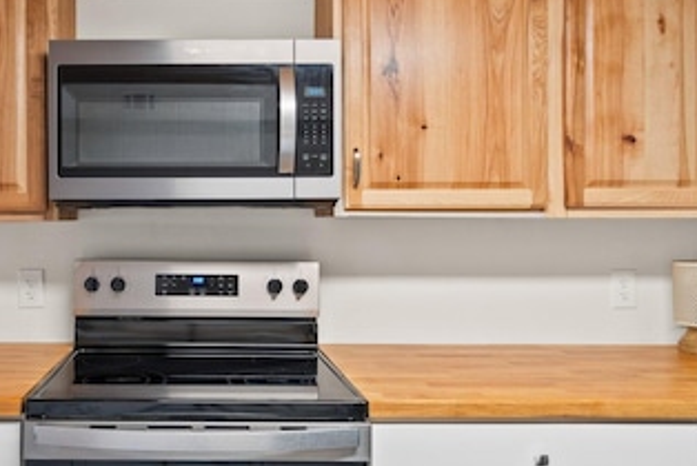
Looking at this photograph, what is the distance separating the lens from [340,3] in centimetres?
216

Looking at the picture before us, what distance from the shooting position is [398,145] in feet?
7.18

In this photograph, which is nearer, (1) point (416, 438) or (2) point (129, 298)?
(1) point (416, 438)

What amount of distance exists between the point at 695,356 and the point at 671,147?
603 millimetres

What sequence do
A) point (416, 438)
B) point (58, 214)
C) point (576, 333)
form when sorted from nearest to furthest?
point (416, 438) < point (58, 214) < point (576, 333)

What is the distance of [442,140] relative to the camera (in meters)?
2.21

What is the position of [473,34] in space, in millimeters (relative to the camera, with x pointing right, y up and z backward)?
(308, 503, -2216)

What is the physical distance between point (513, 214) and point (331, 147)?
0.51m

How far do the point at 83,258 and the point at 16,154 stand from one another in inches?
18.1

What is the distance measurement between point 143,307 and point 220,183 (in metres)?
0.48

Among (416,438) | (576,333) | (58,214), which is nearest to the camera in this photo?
(416,438)

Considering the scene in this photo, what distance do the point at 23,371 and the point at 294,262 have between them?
817 millimetres

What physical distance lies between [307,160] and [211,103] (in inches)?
11.0

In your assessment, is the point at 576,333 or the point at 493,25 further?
the point at 576,333

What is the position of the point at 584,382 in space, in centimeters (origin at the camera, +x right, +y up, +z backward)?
(53, -34, -203)

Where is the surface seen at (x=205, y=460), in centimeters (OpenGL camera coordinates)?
(-30, -48, -172)

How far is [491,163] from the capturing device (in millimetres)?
2225

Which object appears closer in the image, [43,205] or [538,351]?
[43,205]

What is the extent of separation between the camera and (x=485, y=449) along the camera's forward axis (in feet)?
5.95

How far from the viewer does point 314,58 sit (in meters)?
2.10

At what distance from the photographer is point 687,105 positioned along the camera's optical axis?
232 centimetres

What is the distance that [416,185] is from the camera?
2.19 m

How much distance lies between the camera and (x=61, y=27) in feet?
7.14
